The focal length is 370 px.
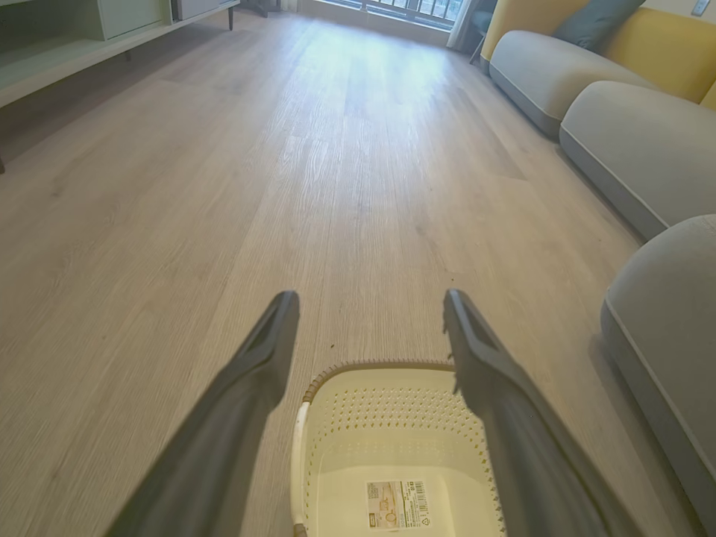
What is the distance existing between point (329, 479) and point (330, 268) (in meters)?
0.43

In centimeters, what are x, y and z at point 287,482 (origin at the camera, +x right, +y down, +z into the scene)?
(-9.3, 28.5, 49.4)

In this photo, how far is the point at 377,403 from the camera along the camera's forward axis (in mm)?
496

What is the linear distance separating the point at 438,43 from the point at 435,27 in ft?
0.48

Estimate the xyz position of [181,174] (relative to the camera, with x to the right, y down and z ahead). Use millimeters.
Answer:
(-478, -257, 1004)

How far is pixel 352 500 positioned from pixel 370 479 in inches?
1.34

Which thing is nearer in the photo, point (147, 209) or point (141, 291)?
point (141, 291)

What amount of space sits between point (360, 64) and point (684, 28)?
1.78 meters

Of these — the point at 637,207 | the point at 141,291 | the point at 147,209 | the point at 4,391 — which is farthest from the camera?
the point at 637,207

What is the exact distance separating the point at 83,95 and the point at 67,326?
41.51 inches

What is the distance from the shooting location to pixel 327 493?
480mm

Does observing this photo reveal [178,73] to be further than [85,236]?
Yes

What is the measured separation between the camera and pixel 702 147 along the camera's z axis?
3.160 feet

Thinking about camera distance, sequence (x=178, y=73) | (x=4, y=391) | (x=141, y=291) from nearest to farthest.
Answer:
(x=4, y=391) < (x=141, y=291) < (x=178, y=73)

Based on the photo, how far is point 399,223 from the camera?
3.273 ft

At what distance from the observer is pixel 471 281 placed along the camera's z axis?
86.2cm

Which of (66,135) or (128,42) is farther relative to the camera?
(128,42)

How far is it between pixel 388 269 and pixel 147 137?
2.820ft

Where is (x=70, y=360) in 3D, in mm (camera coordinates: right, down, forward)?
(-443, 142, 580)

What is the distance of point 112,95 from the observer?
4.264 feet

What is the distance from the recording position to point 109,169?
0.97m

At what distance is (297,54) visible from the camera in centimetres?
214.3

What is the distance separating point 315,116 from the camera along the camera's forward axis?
4.859 ft
